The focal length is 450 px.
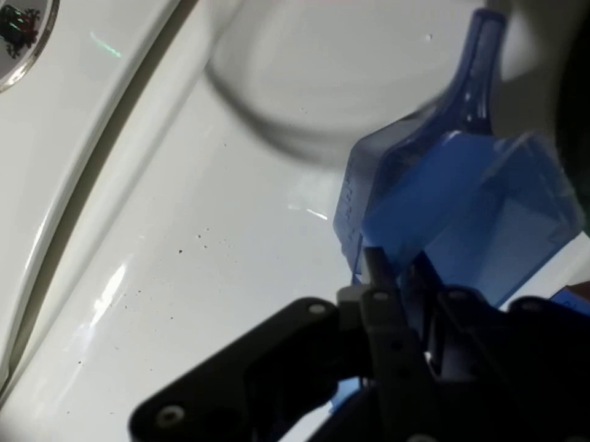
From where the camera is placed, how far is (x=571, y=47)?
0.27 meters

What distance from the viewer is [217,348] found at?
268 mm

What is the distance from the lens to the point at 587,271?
325mm

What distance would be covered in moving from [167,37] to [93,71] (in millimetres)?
42

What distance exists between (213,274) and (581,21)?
26.7 centimetres

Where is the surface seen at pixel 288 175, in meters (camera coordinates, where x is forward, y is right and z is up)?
(0.250, -0.003, 0.025)

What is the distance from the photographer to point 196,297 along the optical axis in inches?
10.11

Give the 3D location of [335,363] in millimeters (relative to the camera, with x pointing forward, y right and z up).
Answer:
(122, 11, -39)

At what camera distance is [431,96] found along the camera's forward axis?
257mm

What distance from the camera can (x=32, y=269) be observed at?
0.822ft

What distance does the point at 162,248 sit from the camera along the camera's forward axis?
245mm

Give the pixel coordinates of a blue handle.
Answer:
(481, 67)

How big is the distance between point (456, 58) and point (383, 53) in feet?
0.15

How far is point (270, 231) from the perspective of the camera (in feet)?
0.84

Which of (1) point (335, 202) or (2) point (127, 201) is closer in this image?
(2) point (127, 201)

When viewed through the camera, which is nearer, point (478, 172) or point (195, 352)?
point (478, 172)

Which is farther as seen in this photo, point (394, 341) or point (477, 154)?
point (477, 154)

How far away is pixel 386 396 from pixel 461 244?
0.10m
